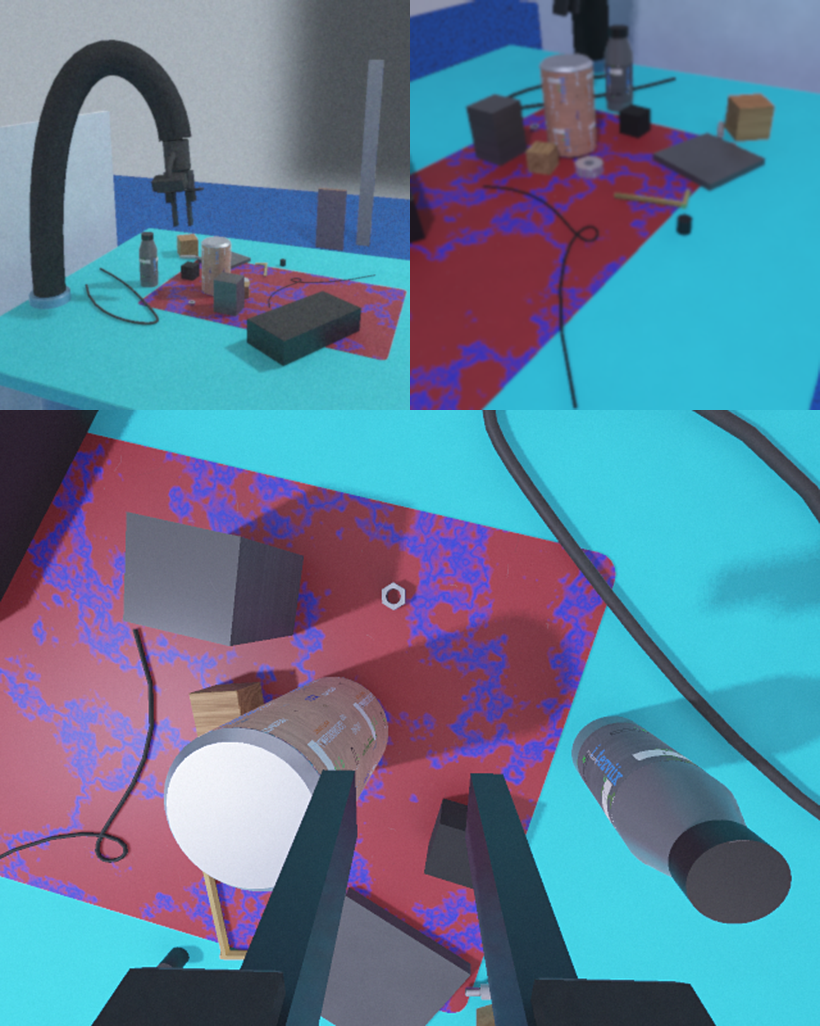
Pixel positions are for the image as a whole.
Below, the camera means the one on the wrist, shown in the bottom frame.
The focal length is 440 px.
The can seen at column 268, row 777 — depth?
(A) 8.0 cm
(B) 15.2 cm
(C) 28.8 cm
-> B
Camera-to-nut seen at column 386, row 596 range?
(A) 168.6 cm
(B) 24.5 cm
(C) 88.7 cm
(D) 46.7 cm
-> B
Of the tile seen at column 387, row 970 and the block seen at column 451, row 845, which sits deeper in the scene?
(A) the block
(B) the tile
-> B
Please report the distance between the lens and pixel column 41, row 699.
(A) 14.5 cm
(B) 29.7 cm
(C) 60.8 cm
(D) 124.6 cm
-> B
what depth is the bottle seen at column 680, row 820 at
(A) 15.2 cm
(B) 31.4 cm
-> A
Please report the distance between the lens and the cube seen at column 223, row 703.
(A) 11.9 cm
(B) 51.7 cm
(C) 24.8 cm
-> C
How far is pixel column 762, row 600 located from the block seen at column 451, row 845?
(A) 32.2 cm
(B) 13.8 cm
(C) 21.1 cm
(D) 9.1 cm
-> C
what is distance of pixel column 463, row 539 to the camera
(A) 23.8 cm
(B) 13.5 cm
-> A
